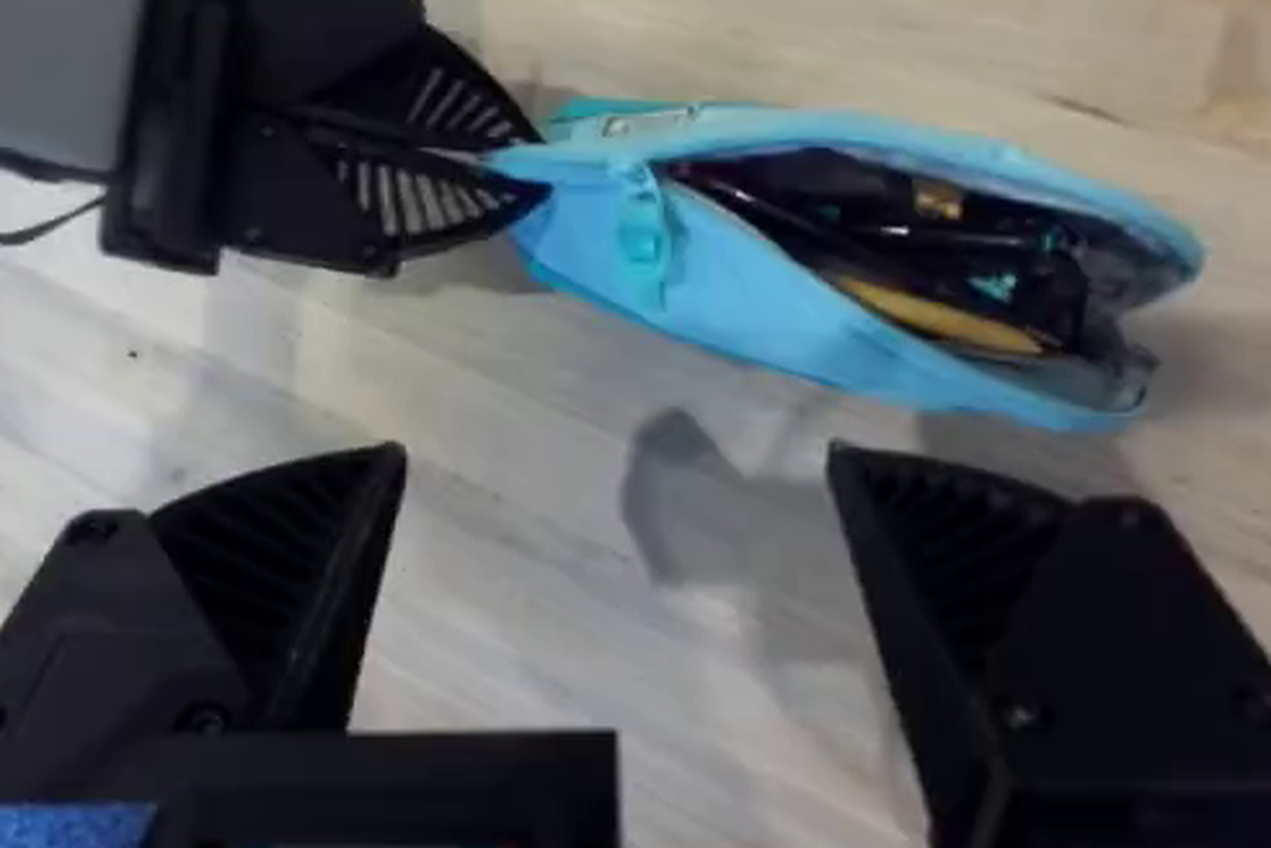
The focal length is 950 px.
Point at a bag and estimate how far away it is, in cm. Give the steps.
Pixel: (629, 241)
Opposite edges: (504, 174), (1124, 312)
Apparent size = sqrt((1124 - 504)**2 + (312 - 174)**2) = 635 px
True size ~ 21.4 cm
Depth = focal length * true size / apparent size = 950 * 21.4 / 635 = 32.0 cm
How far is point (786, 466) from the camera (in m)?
0.379
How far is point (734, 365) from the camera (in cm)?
38.6
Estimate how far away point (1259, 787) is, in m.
0.100
